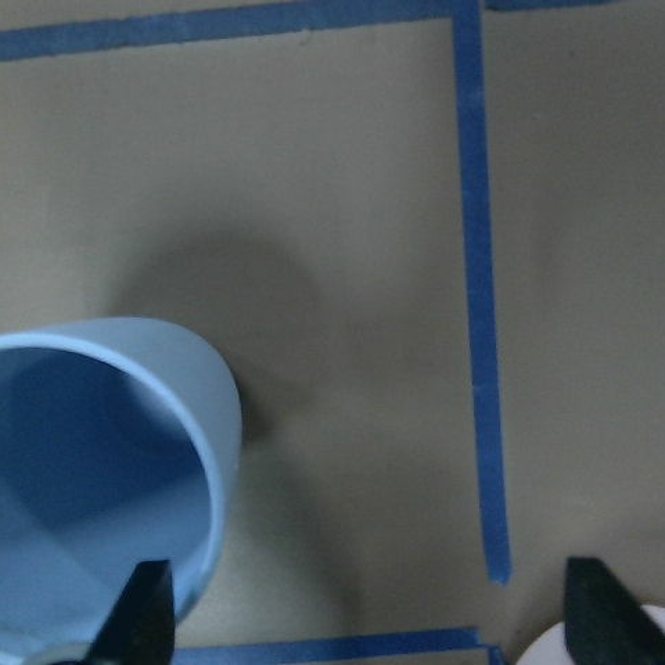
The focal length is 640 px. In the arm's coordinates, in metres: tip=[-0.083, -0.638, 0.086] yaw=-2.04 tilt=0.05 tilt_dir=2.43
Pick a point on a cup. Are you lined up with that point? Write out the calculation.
Cup: pixel (51, 457)
Where the gripper would land: (358, 452)
Error right in the picture ~ -0.101 m
Error up in the picture ~ 0.012 m
Picture right, in the arm's axes = (cos(yaw), sin(yaw)) = (cos(-2.04), sin(-2.04)) = (-0.452, -0.892)
Picture up, in the arm's axes = (-sin(yaw), cos(yaw)) = (0.892, -0.452)
Move = error right * picture right + error up * picture up = -0.101 * (-0.452, -0.892) + 0.012 * (0.892, -0.452) = (0.056, 0.085) m
Target = tip + move = (-0.083, -0.638) + (0.056, 0.085) = (-0.027, -0.553) m
Length of the move = sqrt(0.056**2 + 0.085**2) = 0.102 m
Lined up (within 0.02 m)? 0.102 >= 0.02, so no
